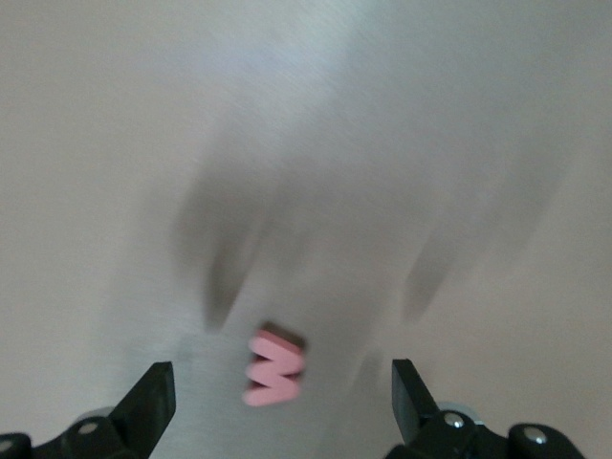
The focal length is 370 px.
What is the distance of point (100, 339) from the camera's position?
0.580 feet

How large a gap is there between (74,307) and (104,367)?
33 millimetres

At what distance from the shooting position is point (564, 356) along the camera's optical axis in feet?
0.602

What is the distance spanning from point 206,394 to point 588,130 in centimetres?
21.7

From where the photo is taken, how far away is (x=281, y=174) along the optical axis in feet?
0.538

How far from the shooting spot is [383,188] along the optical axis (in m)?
0.166

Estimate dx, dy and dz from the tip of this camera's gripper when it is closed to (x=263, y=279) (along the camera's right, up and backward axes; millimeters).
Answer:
(-10, 37, -9)

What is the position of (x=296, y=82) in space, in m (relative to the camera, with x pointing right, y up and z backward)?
(-0.005, 0.063, -0.157)

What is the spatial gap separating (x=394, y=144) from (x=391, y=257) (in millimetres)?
51

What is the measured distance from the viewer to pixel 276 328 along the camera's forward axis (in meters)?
0.178

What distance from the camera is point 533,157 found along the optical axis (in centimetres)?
16.5

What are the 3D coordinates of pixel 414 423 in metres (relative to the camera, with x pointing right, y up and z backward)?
(0.034, -0.061, -0.117)

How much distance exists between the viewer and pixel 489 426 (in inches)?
7.47

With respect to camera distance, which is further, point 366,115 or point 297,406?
point 297,406

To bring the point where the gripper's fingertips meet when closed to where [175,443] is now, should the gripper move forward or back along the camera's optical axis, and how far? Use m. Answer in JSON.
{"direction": "forward", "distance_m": 0.024}

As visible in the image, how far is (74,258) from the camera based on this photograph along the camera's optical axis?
16.9 centimetres

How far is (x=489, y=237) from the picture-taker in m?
0.171

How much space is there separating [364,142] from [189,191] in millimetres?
80

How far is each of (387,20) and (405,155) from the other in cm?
5.6

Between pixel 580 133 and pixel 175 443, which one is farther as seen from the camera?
pixel 175 443

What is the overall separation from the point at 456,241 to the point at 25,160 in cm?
19.6

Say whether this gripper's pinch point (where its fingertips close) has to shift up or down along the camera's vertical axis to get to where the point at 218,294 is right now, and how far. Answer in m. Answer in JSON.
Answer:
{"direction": "up", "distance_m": 0.030}

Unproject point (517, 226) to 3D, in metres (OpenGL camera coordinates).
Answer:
(0.097, 0.002, -0.171)

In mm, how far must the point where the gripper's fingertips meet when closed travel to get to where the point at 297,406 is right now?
37

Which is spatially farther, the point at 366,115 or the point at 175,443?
the point at 175,443
